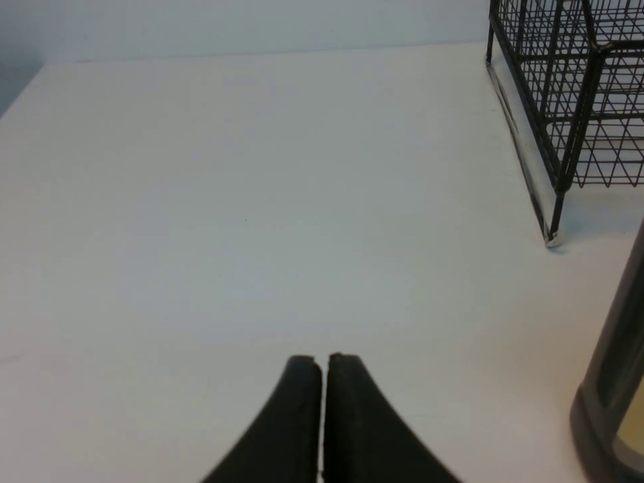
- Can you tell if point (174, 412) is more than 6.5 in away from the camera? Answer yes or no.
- yes
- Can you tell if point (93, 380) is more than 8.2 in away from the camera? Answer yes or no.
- yes
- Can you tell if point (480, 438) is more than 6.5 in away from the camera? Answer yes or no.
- yes
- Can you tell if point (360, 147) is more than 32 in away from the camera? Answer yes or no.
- no
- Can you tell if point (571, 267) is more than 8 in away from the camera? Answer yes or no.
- yes
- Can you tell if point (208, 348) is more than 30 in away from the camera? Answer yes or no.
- no
